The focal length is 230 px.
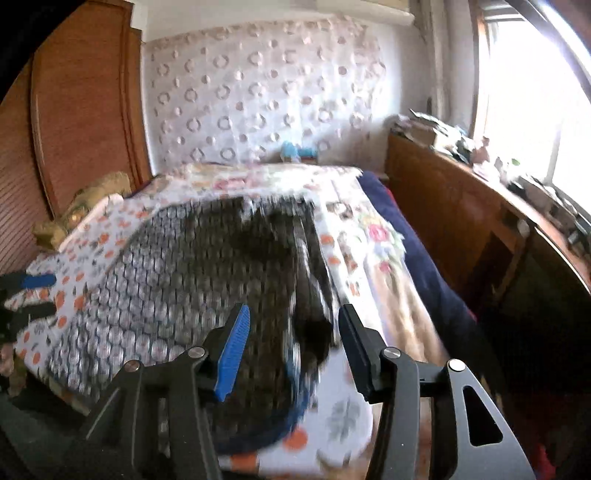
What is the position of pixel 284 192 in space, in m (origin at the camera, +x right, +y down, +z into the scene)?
(-0.063, -0.289, 1.105)

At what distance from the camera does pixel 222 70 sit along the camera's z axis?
4.669 ft

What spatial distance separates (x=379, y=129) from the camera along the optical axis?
1.774 meters

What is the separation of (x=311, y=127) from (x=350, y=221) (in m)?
1.348

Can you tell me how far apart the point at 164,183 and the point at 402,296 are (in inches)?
52.31

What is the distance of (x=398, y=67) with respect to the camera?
139.3cm

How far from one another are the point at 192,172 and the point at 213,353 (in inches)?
57.85

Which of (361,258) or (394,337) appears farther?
(361,258)

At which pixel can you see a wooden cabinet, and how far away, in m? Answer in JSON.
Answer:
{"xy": [462, 221], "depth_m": 1.031}

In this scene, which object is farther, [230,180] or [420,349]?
[230,180]

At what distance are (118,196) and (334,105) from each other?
1.806 meters

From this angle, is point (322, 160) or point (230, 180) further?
point (322, 160)

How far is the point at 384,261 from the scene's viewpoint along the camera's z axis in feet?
2.318

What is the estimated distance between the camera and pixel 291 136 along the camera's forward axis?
1.847 m

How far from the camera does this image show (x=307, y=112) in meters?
1.716

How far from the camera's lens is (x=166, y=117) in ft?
5.366

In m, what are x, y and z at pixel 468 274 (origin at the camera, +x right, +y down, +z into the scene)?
(0.925, 0.125, 0.987)

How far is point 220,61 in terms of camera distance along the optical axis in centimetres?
136.8
